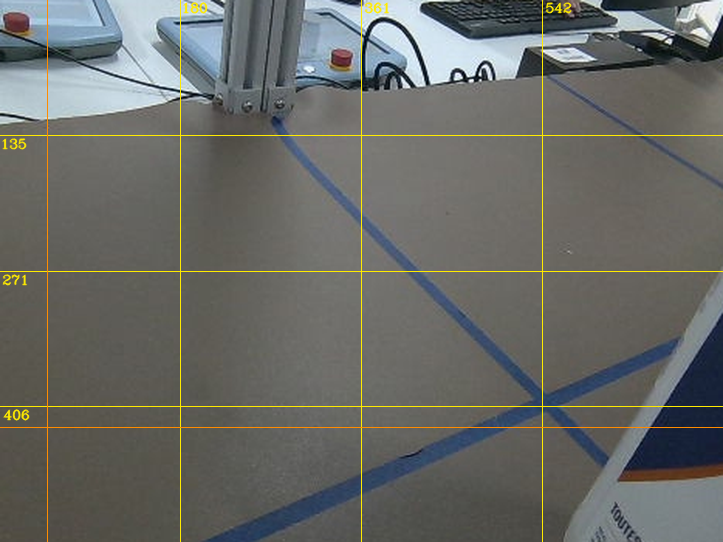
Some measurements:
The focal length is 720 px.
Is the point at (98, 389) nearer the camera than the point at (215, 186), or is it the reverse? The point at (98, 389)
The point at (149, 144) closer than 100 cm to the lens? Yes
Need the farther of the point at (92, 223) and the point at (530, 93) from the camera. The point at (530, 93)
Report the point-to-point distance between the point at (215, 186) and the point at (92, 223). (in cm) 9.9 cm
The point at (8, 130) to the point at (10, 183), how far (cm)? 7.6 cm
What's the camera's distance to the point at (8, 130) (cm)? 55.2 cm
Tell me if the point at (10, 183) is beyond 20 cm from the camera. Yes
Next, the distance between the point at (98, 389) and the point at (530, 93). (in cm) 61.1 cm
